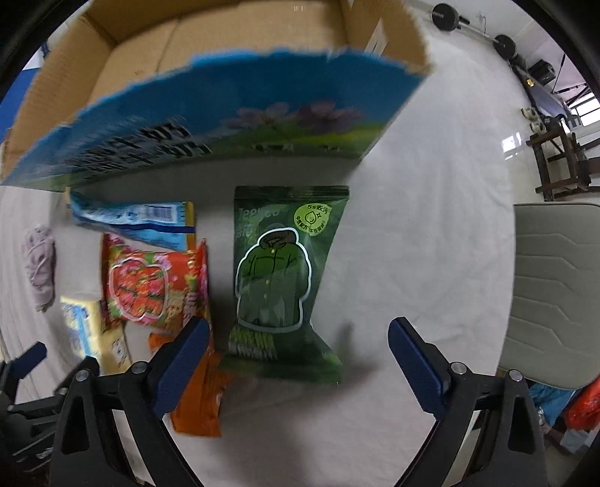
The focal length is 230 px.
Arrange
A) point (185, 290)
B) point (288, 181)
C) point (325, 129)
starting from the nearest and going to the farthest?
point (325, 129) < point (185, 290) < point (288, 181)

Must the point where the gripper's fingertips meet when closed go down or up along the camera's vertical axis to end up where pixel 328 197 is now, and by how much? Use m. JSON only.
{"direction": "up", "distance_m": 0.077}

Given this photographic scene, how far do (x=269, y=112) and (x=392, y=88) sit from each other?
60mm

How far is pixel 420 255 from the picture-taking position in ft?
0.58

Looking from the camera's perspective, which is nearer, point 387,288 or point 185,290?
point 185,290

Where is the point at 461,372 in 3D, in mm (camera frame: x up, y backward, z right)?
(-44, -61, 61)

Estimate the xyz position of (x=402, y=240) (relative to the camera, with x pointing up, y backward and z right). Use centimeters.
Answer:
(1.0, -17.8, 8.6)

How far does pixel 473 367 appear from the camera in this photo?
0.587ft

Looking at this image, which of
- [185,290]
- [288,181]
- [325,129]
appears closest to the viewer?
[325,129]

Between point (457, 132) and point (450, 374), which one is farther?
point (457, 132)

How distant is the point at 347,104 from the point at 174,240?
0.15 metres

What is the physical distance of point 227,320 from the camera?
17.9cm

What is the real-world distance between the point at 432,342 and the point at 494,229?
5.32 inches

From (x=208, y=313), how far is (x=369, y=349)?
13.5 centimetres

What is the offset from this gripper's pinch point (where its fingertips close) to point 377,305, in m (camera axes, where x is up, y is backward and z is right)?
(-0.007, -0.050, 0.064)

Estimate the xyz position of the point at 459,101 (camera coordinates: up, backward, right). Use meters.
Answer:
(0.176, -0.173, 0.187)

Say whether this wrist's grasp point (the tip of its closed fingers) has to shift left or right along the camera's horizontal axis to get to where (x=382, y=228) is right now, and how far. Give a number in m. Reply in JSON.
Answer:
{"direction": "right", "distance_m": 0.067}

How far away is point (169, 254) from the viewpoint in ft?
0.52

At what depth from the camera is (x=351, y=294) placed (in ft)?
0.59

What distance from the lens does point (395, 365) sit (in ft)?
0.59

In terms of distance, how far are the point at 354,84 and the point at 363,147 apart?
0.261ft

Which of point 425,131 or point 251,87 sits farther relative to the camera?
point 425,131

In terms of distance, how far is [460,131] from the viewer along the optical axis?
17.5 cm

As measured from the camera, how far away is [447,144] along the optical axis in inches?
6.89

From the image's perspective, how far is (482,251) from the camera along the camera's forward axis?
0.18 m

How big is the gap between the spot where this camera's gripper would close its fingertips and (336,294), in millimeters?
59

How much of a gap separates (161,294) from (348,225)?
157 mm
